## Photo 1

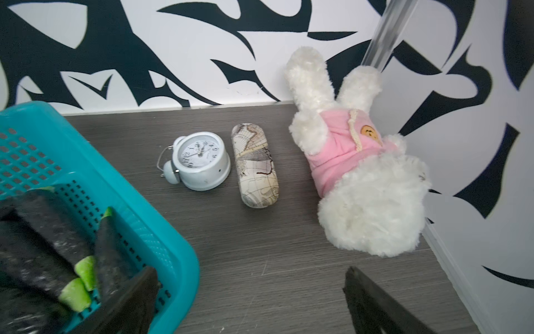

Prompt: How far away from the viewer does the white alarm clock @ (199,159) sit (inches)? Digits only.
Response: 11.5

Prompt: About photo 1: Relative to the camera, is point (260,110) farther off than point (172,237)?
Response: yep

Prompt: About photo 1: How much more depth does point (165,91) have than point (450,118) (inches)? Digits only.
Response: 5.4

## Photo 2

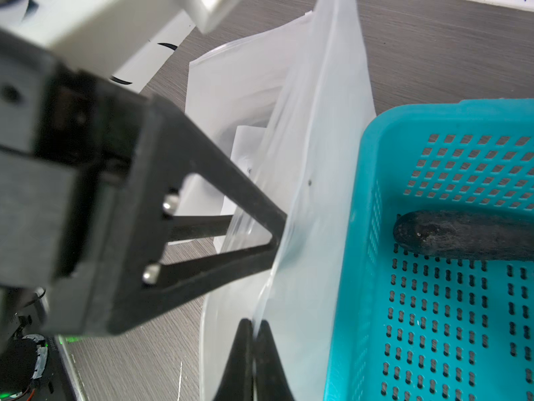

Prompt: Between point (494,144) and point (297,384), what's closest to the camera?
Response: point (297,384)

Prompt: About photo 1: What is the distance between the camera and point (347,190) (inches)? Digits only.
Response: 8.6

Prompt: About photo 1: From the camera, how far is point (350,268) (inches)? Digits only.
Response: 3.8

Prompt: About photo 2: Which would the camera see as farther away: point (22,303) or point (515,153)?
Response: point (515,153)

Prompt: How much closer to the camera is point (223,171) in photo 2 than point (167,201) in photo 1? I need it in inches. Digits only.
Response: 8.4

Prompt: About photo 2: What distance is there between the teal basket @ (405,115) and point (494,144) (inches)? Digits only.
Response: 2.6

